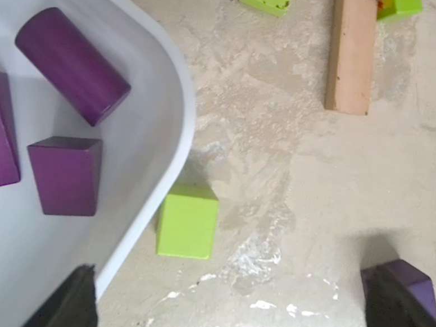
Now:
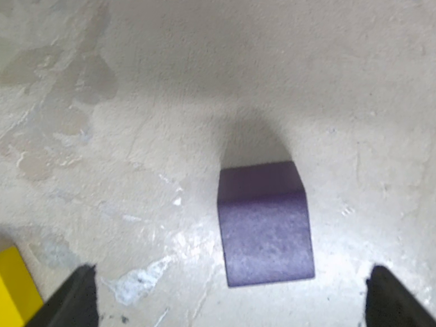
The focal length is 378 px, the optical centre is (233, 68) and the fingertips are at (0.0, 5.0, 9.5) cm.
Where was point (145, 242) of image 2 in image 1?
out of view
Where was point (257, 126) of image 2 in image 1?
[379, 239]
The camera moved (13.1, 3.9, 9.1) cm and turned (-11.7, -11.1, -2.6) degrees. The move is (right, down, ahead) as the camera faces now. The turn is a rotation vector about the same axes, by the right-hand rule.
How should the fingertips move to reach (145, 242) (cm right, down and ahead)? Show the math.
Same point in image 1: out of view, so can't triangulate
Depth ~ 16.0 cm
Right of the camera ~ -3.7 cm
Down from the camera ~ 6.9 cm
From the fingertips = (right, down, depth) - fingertips = (-3.7, 6.9, 16.0) - (0.0, 5.0, 9.5) = (-3.7, 1.9, 6.5) cm
Would the fingertips close on that exact spot? no
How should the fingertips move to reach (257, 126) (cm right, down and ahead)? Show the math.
Same point in image 1: (379, 239)
Lens distortion: small
Corrected for the turn = (379, 239) rotated by (11.7, 11.1, 2.6) degrees = (450, 172)
Shift in x = 450 - 257 = 193 px
Pixels from centre = 450 - 233 = 217 px
Depth = (focal length * move right - pixels from centre * move ahead) / shift = (378 * 13.1 - 217 * 9.1) / 193 = (4951.8 - 1974.7) / 193 = 2977.1 / 193 = 15.4 cm
Right of the camera ~ 1.0 cm
Down from the camera ~ 2.2 cm
From the fingertips = (right, down, depth) - fingertips = (1.0, 2.2, 15.4) - (0.0, 5.0, 9.5) = (1.0, -2.8, 5.9) cm
Would the fingertips close on that exact spot? no
